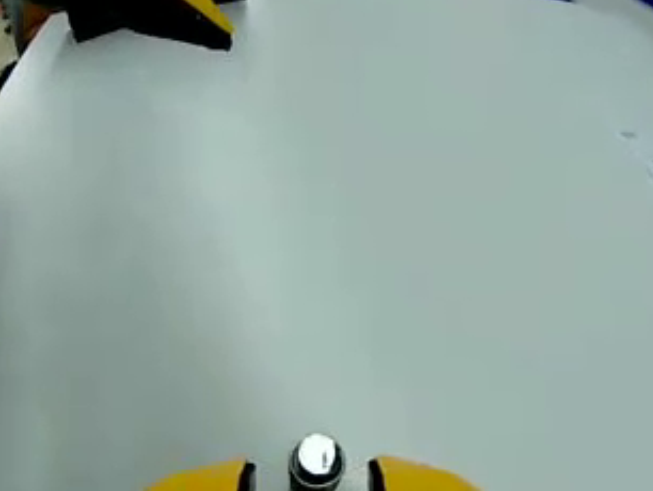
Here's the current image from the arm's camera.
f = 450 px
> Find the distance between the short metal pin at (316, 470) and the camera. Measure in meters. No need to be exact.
about 0.11 meters
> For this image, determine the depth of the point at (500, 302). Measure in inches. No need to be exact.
about 9 inches
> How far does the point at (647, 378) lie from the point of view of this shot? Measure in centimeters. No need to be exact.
about 19 centimeters
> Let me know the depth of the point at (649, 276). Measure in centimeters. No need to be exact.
about 24 centimeters
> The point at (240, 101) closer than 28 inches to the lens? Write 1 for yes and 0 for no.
1
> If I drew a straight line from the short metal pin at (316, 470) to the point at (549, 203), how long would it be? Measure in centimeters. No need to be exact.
about 25 centimeters
